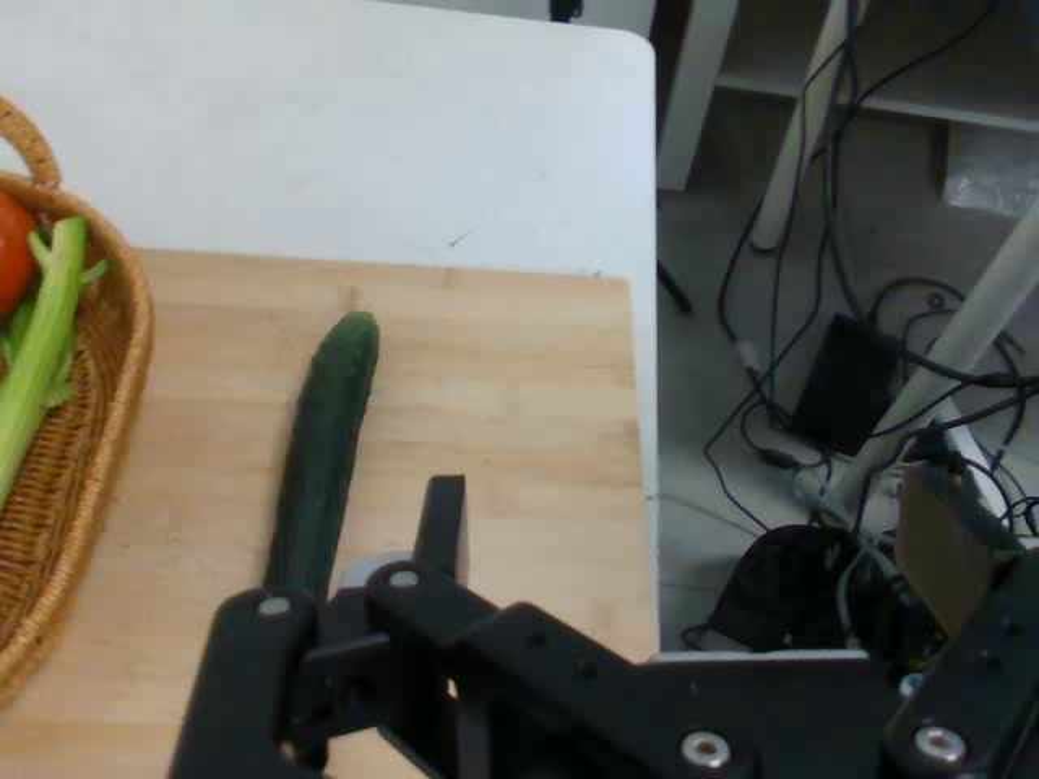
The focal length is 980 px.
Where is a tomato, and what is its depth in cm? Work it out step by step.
Location: (15, 250)
Edges: (18, 200), (18, 302)
Size in pixels = 302 - 200 = 102 px
Physical size ~ 5.9 cm
Depth = focal length * physical size / size in pixels = 980 * 5.9 / 102 = 56.7 cm
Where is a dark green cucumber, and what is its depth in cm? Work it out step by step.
Location: (327, 456)
Edges: (289, 444), (354, 457)
Size in pixels = sqrt((354 - 289)**2 + (457 - 444)**2) = 66 px
Physical size ~ 3.7 cm
Depth = focal length * physical size / size in pixels = 980 * 3.7 / 66 = 54.9 cm
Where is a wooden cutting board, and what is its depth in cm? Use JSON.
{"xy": [504, 422], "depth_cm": 61.3}
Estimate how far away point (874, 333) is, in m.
1.452
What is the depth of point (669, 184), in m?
1.643
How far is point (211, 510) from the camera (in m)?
0.561
